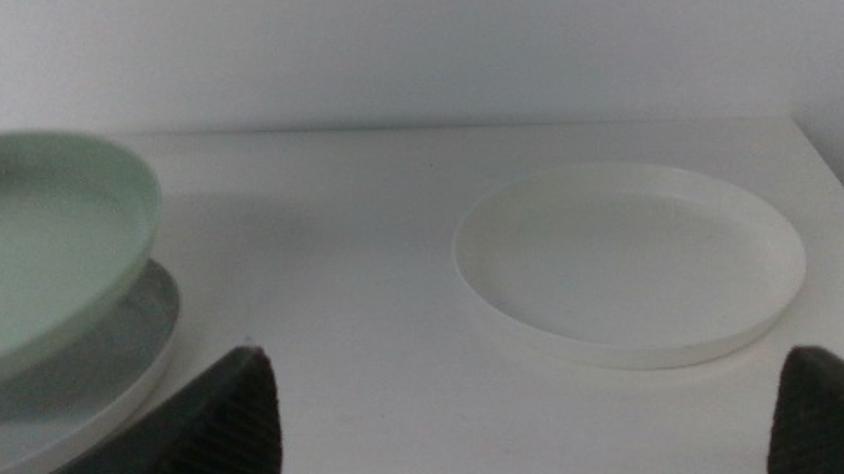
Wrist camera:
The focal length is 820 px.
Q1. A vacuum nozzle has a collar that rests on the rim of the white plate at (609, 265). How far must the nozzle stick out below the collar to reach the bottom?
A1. 0.016m

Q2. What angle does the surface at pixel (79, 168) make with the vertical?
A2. 13 deg

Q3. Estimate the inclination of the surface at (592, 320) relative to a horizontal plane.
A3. 1 deg

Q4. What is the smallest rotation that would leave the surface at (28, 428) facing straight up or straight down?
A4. 6 deg

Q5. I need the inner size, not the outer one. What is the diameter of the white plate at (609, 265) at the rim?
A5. 0.177m

